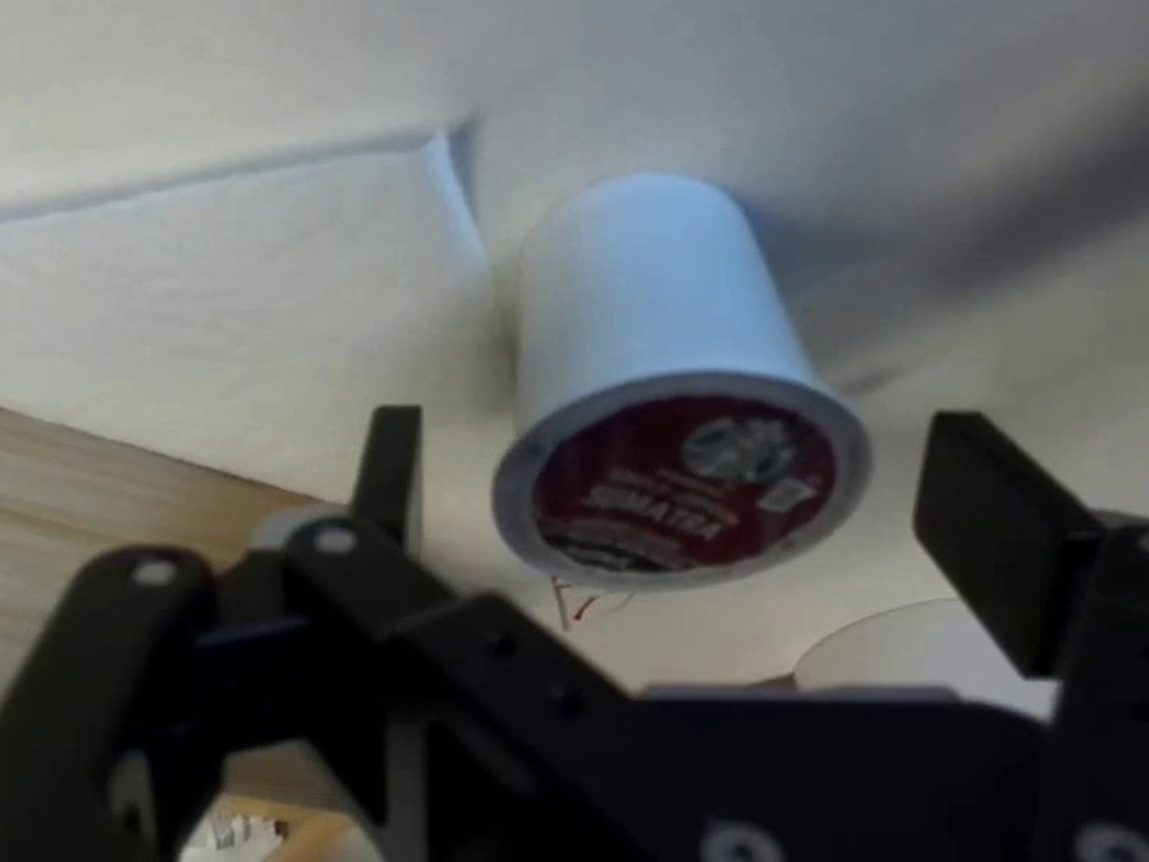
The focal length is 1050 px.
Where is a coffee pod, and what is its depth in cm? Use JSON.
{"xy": [654, 290], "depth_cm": 13.4}
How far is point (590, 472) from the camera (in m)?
0.13
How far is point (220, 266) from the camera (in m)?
0.16
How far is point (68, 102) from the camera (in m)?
0.14
